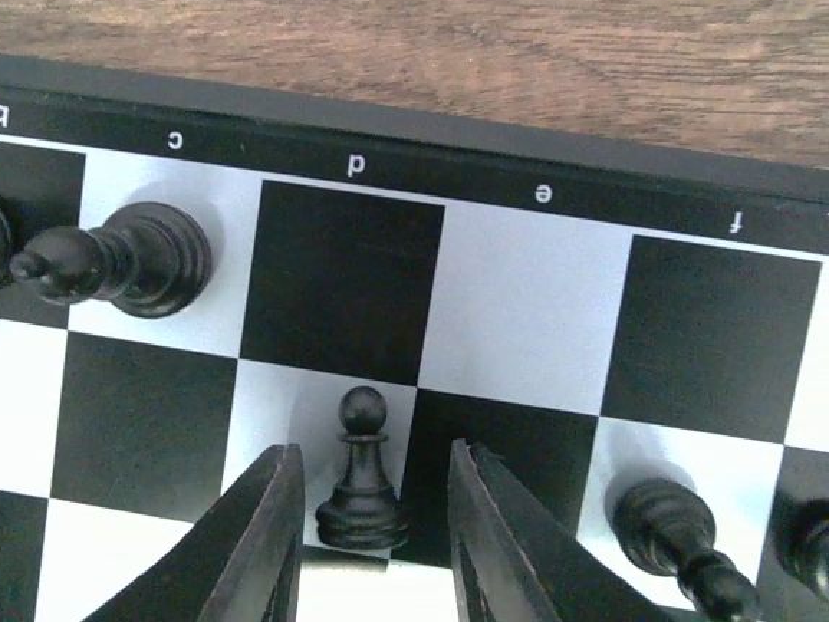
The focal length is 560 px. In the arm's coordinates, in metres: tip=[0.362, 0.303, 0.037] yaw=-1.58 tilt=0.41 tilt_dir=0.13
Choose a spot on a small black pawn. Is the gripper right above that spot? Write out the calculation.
Small black pawn: pixel (364, 517)
Where the gripper would land: (375, 479)
Error right in the picture ≈ -0.002 m
Error up in the picture ≈ -0.004 m
Picture right, in the arm's axes = (cos(yaw), sin(yaw)) = (cos(-1.58), sin(-1.58)) = (-0.009, -1.000)
Picture up, in the arm's axes = (-sin(yaw), cos(yaw)) = (1.000, -0.009)
Move = error right × picture right + error up × picture up = -0.002 × (-0.009, -1.000) + (-0.004) × (1.000, -0.009) = (-0.004, 0.002) m
New position = tip + move = (0.362, 0.303) + (-0.004, 0.002) = (0.358, 0.305) m
Length of the move = √((-0.004)² + 0.002²) = 0.004 m
Lined up (within 0.02 m)? 0.004 < 0.02, so yes
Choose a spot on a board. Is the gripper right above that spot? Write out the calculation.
Board: pixel (601, 326)
Where the gripper would land: (375, 479)
Error right in the picture ≈ 0.038 m
Error up in the picture ≈ 0.026 m
Picture right, in the arm's axes = (cos(yaw), sin(yaw)) = (cos(-1.58), sin(-1.58)) = (-0.009, -1.000)
Picture up, in the arm's axes = (-sin(yaw), cos(yaw)) = (1.000, -0.009)
Move = error right × picture right + error up × picture up = 0.038 × (-0.009, -1.000) + 0.026 × (1.000, -0.009) = (0.026, -0.038) m
New position = tip + move = (0.362, 0.303) + (0.026, -0.038) = (0.388, 0.265) m
Length of the move = √(0.026² + (-0.038)²) = 0.046 m
Lined up (within 0.02 m)? 0.046 ≥ 0.02, so no
